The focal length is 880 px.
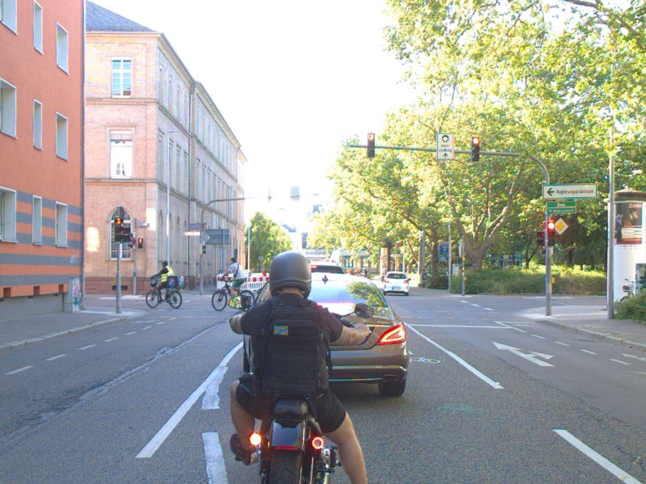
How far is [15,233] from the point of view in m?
24.6

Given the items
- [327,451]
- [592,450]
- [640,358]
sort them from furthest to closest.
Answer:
1. [640,358]
2. [592,450]
3. [327,451]

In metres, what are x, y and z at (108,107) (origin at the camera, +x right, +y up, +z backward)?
(-11.70, 6.97, -48.50)

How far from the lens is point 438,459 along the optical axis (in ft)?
23.3

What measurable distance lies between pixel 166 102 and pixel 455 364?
40654 millimetres

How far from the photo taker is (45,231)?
27180 mm

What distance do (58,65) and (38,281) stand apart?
678 centimetres

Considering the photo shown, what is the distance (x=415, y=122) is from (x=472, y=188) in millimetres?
5218

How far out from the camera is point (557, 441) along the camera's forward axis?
7904 mm

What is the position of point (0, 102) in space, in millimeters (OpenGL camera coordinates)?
(-8492, 3500, -23466)

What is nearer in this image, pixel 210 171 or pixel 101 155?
pixel 101 155

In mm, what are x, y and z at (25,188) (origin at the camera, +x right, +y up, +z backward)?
(-8506, 1450, -25423)

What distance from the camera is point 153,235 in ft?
158

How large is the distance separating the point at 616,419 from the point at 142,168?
41.6 m

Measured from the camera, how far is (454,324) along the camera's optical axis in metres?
24.8

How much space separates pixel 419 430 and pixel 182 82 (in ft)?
168

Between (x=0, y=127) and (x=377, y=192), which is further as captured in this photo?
(x=377, y=192)

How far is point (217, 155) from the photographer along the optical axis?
75030mm

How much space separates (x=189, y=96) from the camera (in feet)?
199

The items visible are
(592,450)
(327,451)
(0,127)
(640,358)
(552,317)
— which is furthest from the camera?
(552,317)

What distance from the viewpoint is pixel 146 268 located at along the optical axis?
48.3 metres

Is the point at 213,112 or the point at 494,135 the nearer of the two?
the point at 494,135

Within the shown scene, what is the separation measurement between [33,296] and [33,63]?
21.6 ft
